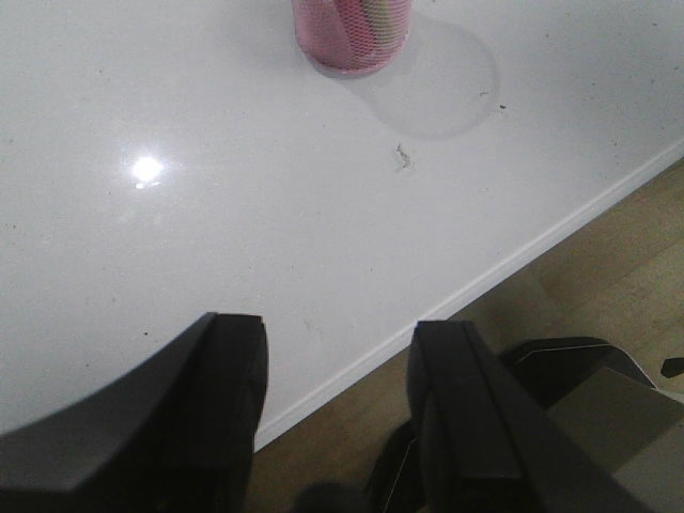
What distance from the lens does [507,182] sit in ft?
1.096

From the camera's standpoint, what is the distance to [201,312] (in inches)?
12.58

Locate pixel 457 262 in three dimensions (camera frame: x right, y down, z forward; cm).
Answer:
(7.0, 1.8, 32.1)

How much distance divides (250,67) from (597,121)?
235 millimetres

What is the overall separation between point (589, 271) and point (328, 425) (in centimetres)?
57.0

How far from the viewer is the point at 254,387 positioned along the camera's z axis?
0.324 ft

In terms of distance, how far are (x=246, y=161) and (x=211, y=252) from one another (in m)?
0.065

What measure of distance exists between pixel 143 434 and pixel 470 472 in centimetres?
4.6

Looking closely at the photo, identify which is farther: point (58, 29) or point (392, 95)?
point (58, 29)

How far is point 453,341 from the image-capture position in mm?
105

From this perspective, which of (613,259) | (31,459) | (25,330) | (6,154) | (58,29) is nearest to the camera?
(31,459)

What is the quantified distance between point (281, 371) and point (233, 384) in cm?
22.1

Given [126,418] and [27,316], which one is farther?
[27,316]

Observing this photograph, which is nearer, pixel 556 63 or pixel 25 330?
pixel 25 330

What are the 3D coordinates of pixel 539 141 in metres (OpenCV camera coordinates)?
(0.127, -0.059, 0.341)

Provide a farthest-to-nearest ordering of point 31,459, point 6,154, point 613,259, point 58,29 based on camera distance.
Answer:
1. point 613,259
2. point 58,29
3. point 6,154
4. point 31,459

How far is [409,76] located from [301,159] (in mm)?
94

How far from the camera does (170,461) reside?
7.7 centimetres

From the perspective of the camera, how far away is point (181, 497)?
0.078 m

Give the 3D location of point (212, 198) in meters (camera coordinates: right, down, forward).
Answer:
(-0.085, -0.022, 0.341)

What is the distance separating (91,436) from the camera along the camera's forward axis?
7.1cm

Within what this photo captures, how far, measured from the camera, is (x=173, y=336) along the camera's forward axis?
316 mm

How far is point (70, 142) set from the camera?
35.7 centimetres
